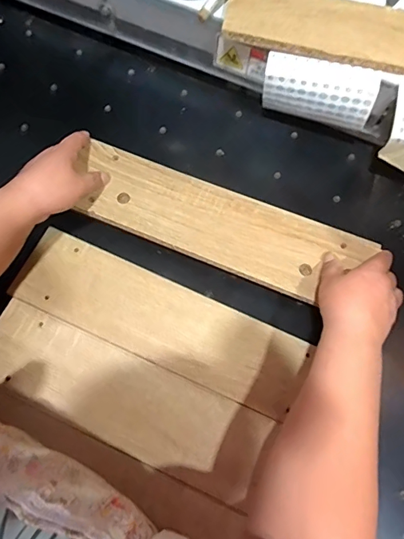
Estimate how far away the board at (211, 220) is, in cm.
49.4
